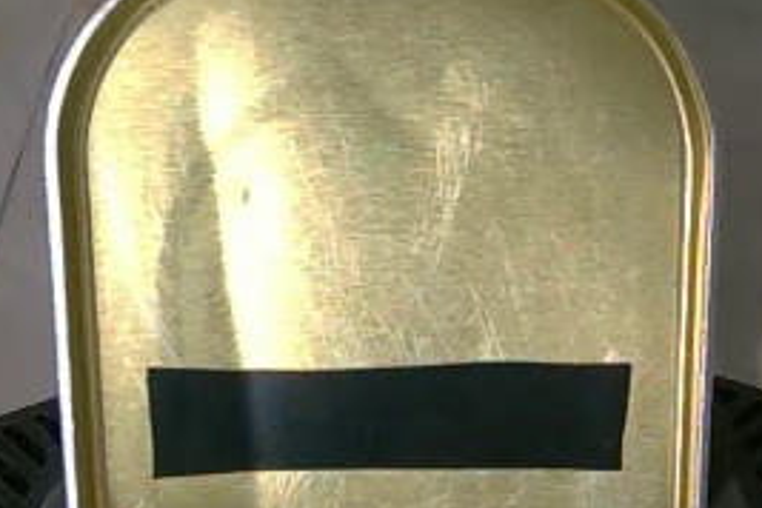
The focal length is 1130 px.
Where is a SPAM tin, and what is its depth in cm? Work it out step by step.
Position in the image: (398, 278)
Endpoints: (67, 479), (703, 479)
Apparent span = 703 − 67 = 636 px
True span ≈ 5.2 cm
Depth = focal length × true span / apparent span = 1130 × 5.2 / 636 = 9.2 cm
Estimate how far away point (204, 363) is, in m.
0.092
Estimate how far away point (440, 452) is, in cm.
9.4
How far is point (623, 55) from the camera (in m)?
0.091
